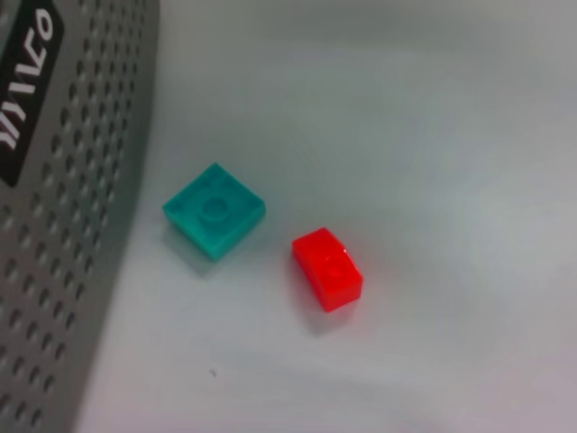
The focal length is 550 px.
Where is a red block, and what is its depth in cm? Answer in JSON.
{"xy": [328, 268], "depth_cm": 20.9}
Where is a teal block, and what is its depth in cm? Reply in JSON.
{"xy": [215, 210], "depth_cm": 23.4}
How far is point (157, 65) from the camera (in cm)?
28.6
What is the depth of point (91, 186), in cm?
18.8
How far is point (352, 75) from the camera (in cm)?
27.7
